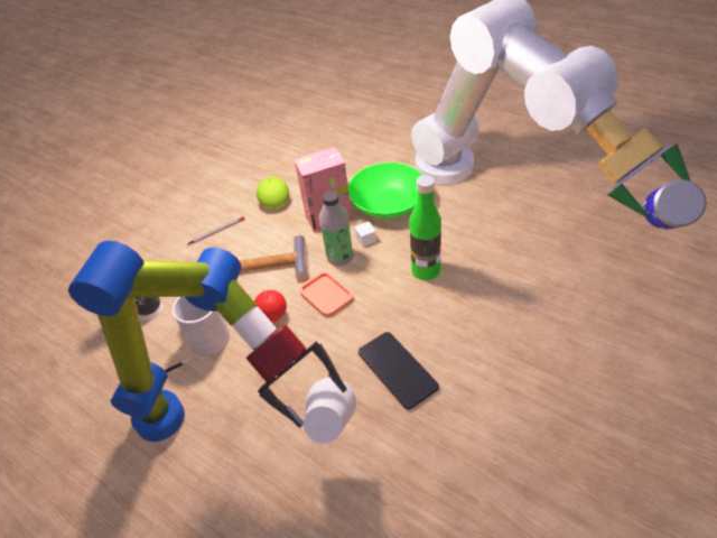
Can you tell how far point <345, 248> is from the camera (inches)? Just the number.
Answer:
46.8
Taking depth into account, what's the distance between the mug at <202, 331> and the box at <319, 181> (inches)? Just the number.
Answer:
15.4
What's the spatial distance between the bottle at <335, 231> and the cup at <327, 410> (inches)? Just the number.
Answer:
17.1
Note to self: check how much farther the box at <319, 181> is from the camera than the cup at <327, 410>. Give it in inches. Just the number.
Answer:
15.6
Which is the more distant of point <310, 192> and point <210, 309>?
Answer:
point <310, 192>
